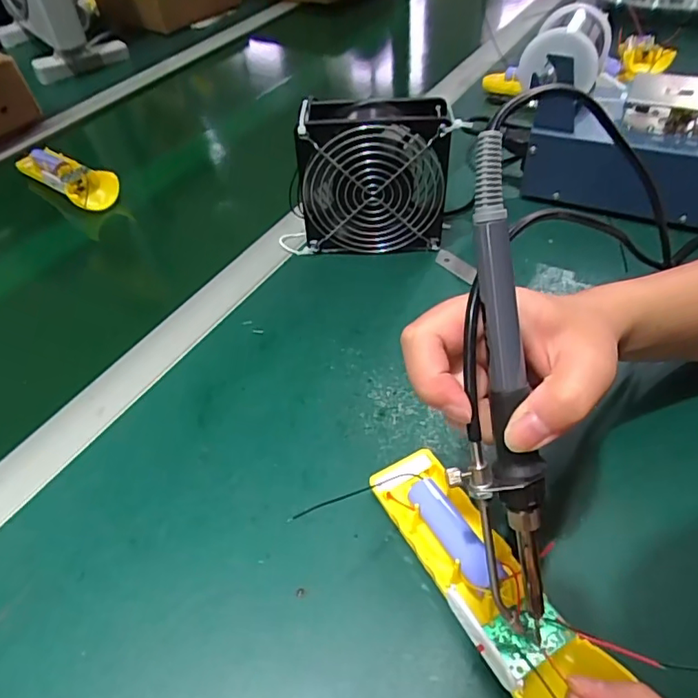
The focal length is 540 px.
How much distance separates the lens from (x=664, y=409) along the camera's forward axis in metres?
0.360

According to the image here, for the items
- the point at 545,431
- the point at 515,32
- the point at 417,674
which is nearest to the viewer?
the point at 545,431

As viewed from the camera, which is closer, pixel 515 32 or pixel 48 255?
pixel 515 32

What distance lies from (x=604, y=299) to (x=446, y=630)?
187mm

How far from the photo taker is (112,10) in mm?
1020

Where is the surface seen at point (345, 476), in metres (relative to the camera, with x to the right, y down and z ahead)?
(-0.002, 0.080, 0.341)

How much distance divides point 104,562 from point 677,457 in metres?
0.353

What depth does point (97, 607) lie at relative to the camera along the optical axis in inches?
11.78

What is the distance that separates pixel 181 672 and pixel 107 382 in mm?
214

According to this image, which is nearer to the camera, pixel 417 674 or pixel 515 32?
pixel 417 674

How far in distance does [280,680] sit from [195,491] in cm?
12.3

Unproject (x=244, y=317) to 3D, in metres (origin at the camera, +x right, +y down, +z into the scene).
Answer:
(-0.085, -0.026, 0.445)

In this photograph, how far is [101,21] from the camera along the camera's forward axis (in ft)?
3.502

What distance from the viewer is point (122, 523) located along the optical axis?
33.1cm

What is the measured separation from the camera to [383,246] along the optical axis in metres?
0.488

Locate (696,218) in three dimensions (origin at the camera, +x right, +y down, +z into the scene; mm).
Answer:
(293, -110, 459)

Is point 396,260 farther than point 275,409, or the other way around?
point 396,260

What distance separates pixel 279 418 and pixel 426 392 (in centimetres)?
18.6

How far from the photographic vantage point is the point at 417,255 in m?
0.486

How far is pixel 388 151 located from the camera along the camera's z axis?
42.0cm

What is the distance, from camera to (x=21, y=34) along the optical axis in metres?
0.987

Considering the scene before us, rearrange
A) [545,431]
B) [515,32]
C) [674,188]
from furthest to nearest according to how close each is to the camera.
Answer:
[515,32] > [674,188] > [545,431]

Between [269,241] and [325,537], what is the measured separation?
297 mm
